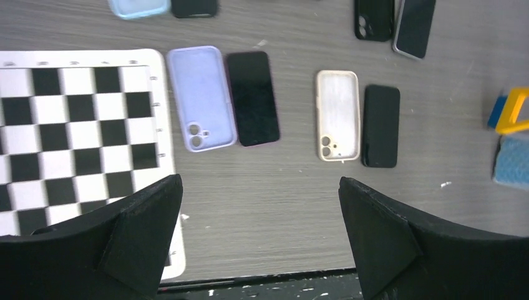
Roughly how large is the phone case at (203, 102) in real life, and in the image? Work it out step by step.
True size ≈ 15.4 cm
Edges: (192, 47), (213, 148)
Size in the image = √((213 − 192)² + (148 − 47)²) = 103 px
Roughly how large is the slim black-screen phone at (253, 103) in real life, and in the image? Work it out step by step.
True size ≈ 14.4 cm
Edges: (246, 52), (260, 144)
Size in the image = √((260 − 246)² + (144 − 52)²) = 93 px
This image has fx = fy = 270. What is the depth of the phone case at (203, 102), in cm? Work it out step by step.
Depth = focal length × true size / size in the image = 270 × 15.4 / 103 = 40.4 cm
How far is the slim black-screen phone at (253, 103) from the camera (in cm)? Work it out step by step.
Depth = focal length × true size / size in the image = 270 × 14.4 / 93 = 41.8 cm
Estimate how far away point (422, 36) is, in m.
0.50
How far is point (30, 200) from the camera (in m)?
0.35
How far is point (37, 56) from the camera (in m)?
0.35
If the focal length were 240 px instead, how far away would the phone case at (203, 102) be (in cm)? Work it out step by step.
Depth = focal length × true size / size in the image = 240 × 15.4 / 103 = 35.9 cm
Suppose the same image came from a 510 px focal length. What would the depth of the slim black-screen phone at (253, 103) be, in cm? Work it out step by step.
Depth = focal length × true size / size in the image = 510 × 14.4 / 93 = 79.0 cm
